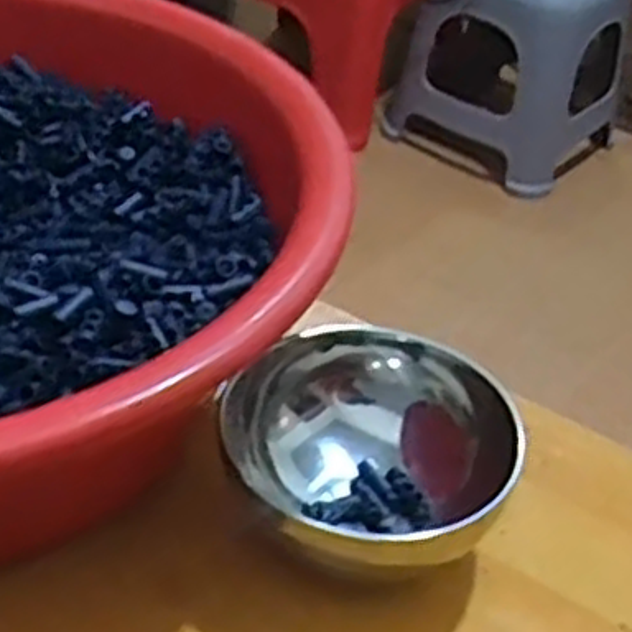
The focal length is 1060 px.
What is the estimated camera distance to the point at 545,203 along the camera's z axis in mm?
1655

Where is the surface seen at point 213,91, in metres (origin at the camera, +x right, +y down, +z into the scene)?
(-0.047, -0.102, 0.490)

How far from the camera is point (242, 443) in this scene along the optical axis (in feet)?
1.27

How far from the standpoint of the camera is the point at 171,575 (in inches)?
15.77

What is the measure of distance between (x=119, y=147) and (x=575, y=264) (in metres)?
1.23

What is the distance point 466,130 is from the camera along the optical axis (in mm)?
1645

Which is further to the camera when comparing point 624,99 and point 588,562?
point 624,99

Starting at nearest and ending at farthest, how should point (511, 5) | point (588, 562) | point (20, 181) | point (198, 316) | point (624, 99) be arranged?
point (198, 316), point (588, 562), point (20, 181), point (511, 5), point (624, 99)

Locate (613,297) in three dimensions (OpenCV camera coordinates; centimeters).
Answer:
(44.7, -2.8, 159.4)

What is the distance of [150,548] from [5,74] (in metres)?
0.24

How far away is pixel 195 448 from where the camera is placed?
1.370ft

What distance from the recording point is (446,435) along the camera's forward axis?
409 millimetres

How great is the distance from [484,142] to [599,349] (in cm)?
36.2

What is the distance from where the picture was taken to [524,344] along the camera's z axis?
5.427 ft

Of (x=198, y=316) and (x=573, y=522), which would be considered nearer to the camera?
(x=198, y=316)

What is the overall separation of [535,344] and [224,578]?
4.265 ft

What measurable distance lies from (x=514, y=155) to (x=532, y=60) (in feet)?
0.46

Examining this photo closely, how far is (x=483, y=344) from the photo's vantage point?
5.532 feet

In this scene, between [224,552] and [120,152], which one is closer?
[224,552]

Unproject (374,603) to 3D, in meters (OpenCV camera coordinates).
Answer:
(0.022, 0.109, 0.398)

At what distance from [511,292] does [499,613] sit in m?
1.29

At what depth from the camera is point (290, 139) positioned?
0.45 metres

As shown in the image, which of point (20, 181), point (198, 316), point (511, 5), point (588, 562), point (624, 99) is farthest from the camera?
point (624, 99)
